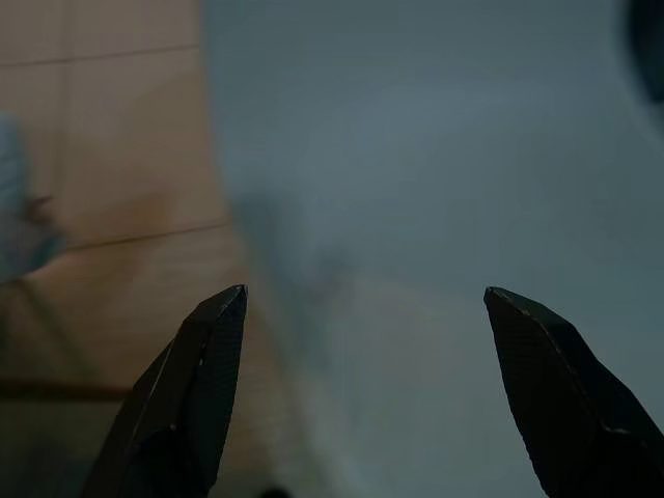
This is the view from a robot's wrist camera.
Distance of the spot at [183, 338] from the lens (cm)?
Somewhere near 8.1 centimeters.

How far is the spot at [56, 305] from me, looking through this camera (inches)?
Close to 31.5 inches.

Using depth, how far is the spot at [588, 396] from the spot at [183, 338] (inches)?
Looks like 2.9 inches.

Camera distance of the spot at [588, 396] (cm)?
6.9 centimeters or so.

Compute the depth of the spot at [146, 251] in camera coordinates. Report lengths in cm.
Looks like 84.7 centimeters.

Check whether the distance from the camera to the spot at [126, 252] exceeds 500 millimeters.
Yes.

